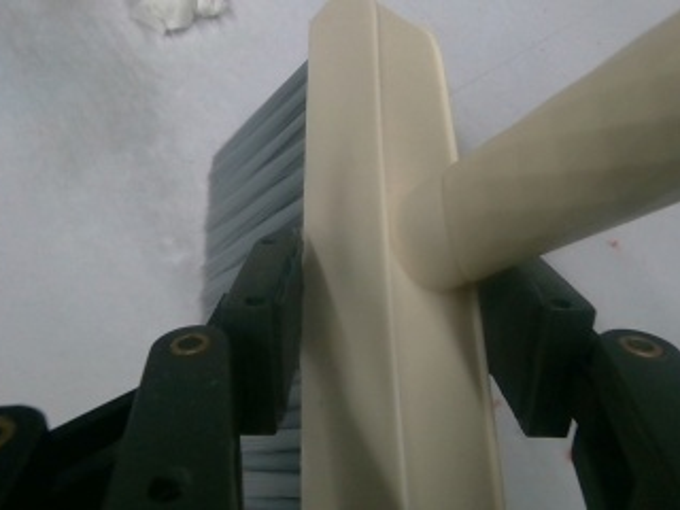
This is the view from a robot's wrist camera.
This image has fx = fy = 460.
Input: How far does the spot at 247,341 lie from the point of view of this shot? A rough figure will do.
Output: It's roughly 3 in from the lens.
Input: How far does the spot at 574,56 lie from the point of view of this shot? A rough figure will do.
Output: It's roughly 8 in from the lens.
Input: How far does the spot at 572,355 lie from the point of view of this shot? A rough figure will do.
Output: It's roughly 3 in from the lens.
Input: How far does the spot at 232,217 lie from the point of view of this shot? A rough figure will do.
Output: It's roughly 6 in from the lens.
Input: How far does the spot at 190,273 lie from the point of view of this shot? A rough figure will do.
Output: It's roughly 7 in from the lens.
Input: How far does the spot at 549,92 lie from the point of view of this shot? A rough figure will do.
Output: It's roughly 7 in from the lens.
